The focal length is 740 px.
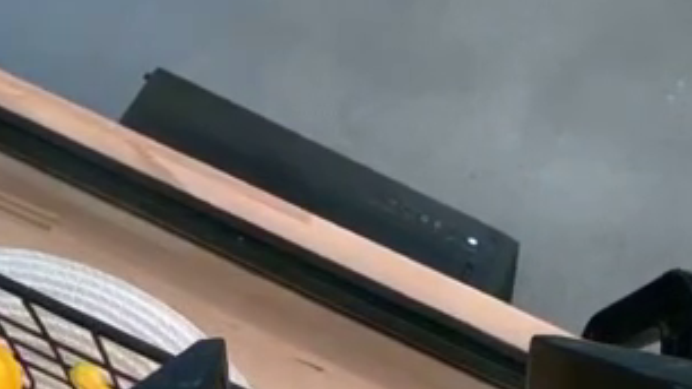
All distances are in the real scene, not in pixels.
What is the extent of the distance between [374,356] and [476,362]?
5.3 centimetres

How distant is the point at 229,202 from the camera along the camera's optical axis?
1.342 feet

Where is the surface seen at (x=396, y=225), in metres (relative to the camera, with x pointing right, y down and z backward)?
(0.054, 0.035, -0.806)

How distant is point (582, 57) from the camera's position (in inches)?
59.99

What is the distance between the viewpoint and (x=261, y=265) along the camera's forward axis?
39.6cm

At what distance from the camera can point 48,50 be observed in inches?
57.01

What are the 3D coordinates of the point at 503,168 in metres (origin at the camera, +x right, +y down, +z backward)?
(0.295, -0.047, -1.409)

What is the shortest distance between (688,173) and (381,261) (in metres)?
1.212

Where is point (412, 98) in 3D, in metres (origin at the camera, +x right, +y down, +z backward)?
(0.128, -0.185, -1.457)

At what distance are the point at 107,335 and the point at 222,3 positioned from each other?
53.16 inches

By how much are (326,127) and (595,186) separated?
1.709 ft

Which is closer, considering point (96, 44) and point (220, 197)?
point (220, 197)

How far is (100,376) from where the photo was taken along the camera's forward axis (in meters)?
0.296

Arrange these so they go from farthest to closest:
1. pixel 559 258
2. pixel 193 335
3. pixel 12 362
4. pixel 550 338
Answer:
pixel 559 258 → pixel 193 335 → pixel 12 362 → pixel 550 338

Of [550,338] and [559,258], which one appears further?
[559,258]

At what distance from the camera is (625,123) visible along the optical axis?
1.469m

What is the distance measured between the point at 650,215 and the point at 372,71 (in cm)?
59.5

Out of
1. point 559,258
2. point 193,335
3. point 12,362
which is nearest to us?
point 12,362

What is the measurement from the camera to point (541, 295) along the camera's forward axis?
1.314 meters

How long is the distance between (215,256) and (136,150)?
0.260ft

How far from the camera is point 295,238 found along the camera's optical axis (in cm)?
40.1

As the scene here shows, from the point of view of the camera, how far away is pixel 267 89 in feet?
4.731

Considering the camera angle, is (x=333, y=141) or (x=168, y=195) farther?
(x=333, y=141)
